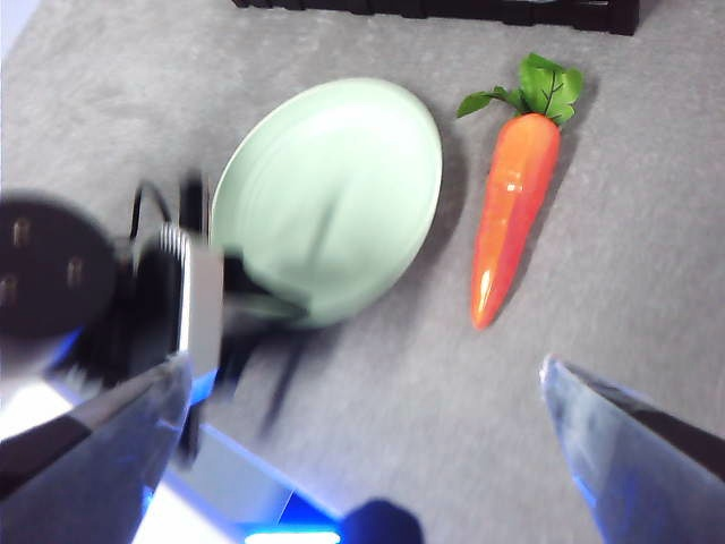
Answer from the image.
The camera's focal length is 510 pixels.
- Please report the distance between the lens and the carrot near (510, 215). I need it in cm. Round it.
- 32 centimeters, roughly.
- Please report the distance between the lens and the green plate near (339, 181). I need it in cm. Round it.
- 41 centimeters, roughly.
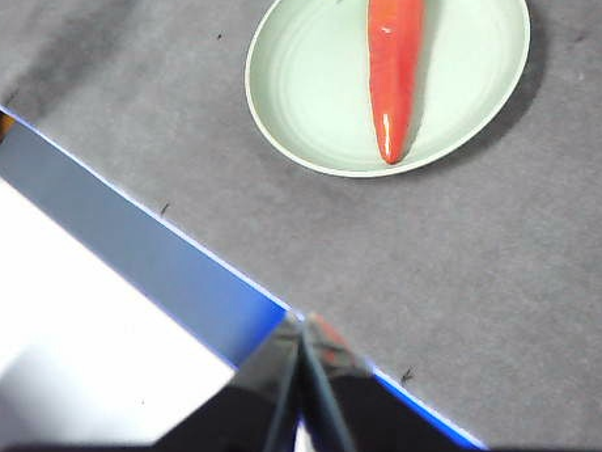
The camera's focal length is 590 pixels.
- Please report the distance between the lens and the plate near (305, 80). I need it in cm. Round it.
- 45 centimeters, roughly.
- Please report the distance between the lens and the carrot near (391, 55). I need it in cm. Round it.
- 40 centimeters, roughly.
